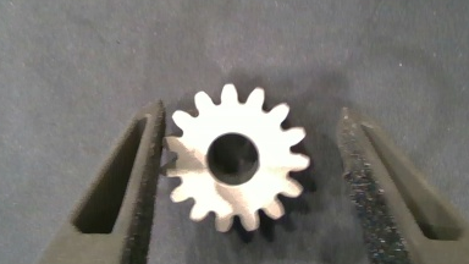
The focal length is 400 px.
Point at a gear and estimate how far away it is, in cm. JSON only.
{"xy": [236, 161], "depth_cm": 13.2}
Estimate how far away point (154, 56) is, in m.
0.135
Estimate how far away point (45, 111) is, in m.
0.139
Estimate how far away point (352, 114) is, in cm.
11.8
